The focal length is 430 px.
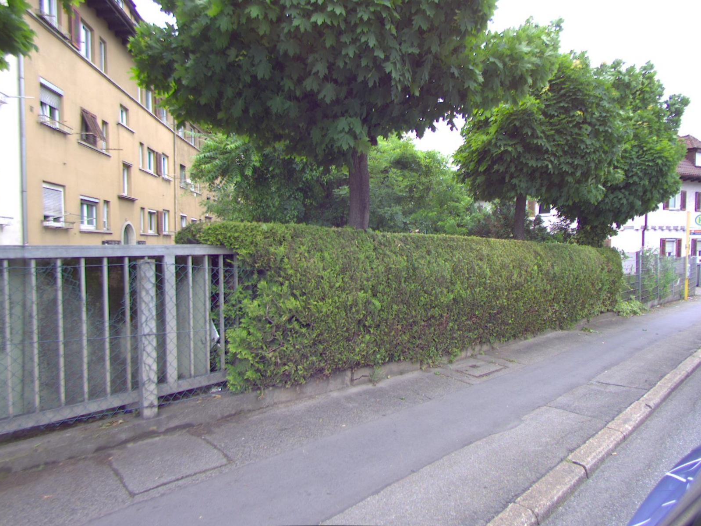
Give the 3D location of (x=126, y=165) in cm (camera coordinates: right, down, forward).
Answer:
(-976, -411, 1851)

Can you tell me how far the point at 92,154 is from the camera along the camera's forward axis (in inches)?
607

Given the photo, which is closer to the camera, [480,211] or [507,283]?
[507,283]

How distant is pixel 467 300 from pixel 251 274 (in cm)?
317

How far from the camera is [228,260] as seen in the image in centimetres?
357

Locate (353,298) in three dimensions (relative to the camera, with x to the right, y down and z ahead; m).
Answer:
(0.03, 0.33, 4.25)

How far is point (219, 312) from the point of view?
369 centimetres

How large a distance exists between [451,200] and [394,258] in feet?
27.5

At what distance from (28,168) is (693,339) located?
635 inches

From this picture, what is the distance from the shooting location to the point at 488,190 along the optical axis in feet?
26.6

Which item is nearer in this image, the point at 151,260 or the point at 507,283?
the point at 151,260

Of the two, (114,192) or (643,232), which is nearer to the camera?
(114,192)

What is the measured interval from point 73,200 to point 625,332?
1581 cm

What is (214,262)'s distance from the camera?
156 inches

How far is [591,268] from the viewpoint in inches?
358

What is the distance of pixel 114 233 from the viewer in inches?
675

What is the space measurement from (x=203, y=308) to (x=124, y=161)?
17152mm

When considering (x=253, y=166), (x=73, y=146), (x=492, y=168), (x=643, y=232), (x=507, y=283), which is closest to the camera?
(x=507, y=283)

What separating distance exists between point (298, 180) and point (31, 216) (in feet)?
25.0

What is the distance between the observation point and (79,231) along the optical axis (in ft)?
47.4

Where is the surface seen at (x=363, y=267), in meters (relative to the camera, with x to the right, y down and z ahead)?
(0.13, 0.05, 4.39)

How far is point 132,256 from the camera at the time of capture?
316 cm

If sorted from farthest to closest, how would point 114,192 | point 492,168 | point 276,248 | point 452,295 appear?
point 114,192 > point 492,168 > point 452,295 > point 276,248
